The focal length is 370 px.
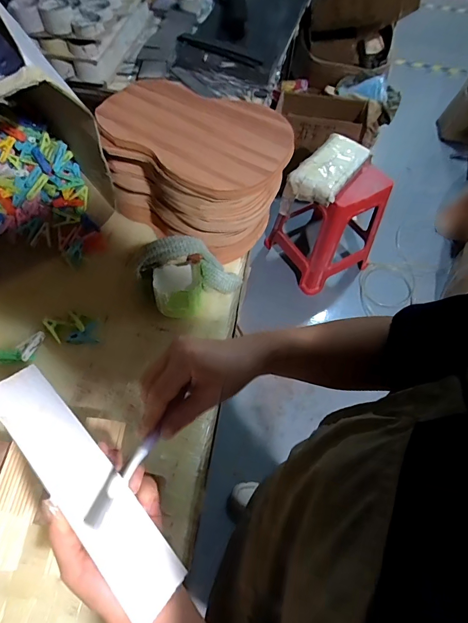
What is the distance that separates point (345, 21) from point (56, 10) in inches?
55.97

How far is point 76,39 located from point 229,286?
89.9 centimetres

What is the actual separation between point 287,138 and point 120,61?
901 mm

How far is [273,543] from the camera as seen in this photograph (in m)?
0.320

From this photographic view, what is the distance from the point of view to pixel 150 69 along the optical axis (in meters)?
1.205

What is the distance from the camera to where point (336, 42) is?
2.055m

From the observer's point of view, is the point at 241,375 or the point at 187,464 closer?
the point at 241,375

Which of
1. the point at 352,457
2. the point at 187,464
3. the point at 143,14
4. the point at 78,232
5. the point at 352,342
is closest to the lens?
the point at 352,457

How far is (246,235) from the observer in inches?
27.63

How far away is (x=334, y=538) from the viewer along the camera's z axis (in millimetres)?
239

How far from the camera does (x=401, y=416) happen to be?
26.0 cm

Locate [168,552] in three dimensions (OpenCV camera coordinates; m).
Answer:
(-0.055, 0.201, 0.301)

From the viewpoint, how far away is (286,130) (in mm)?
657

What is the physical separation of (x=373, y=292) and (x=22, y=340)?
1.533 meters

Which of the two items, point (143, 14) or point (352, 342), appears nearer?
point (352, 342)

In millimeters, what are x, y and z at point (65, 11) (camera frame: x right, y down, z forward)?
(-461, -819, 1016)

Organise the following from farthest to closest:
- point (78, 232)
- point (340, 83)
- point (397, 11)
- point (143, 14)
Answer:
point (397, 11), point (340, 83), point (143, 14), point (78, 232)

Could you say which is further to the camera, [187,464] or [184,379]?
[187,464]

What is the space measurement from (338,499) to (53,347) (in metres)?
0.519

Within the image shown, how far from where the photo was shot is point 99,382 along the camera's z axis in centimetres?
59.3

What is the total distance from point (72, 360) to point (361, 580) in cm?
52.8

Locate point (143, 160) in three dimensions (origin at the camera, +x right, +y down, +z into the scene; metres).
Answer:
(-0.151, -0.250, 0.612)

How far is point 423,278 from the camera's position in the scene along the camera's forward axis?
1.857 m
